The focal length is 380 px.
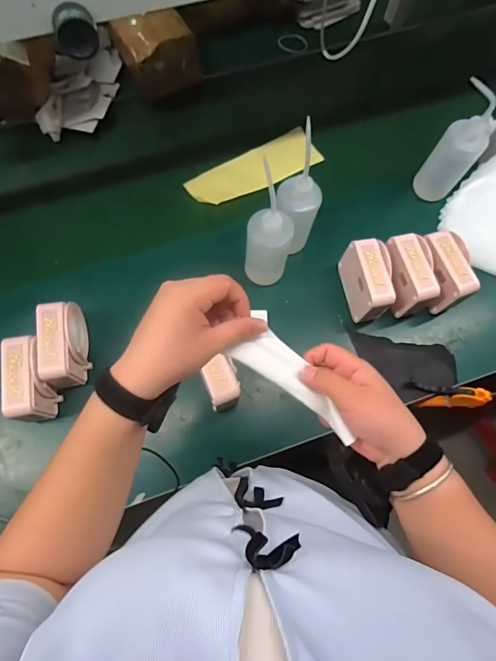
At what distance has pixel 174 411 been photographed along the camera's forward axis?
2.128ft

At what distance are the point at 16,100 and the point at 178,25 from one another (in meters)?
0.360

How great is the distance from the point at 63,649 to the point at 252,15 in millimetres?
1137

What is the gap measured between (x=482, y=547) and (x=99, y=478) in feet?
1.123

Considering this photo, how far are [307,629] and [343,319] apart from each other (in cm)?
56.6

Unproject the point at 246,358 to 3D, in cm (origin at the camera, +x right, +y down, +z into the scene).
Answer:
(-0.1, 2.8, 36.4)

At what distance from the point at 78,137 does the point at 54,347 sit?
506 mm

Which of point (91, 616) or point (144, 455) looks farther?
point (144, 455)

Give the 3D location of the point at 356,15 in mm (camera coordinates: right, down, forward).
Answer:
(267, -775, 976)

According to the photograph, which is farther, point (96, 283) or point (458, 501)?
point (96, 283)

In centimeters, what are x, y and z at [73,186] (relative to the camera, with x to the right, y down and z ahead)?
(-36.9, -30.2, 80.7)

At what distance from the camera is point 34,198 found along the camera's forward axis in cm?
79.1

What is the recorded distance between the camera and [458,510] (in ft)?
1.132

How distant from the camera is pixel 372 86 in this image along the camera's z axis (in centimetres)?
98.4

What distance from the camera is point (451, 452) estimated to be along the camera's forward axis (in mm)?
1380

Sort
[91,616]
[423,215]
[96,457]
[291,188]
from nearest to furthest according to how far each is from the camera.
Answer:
[91,616], [96,457], [291,188], [423,215]

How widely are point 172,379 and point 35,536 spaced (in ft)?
0.580

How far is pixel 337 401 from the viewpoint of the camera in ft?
1.183

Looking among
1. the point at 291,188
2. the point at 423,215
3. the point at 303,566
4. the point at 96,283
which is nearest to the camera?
the point at 303,566

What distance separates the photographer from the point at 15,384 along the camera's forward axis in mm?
556

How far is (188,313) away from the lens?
1.052 feet

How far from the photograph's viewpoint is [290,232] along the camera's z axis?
616mm

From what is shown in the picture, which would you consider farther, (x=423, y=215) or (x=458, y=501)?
(x=423, y=215)
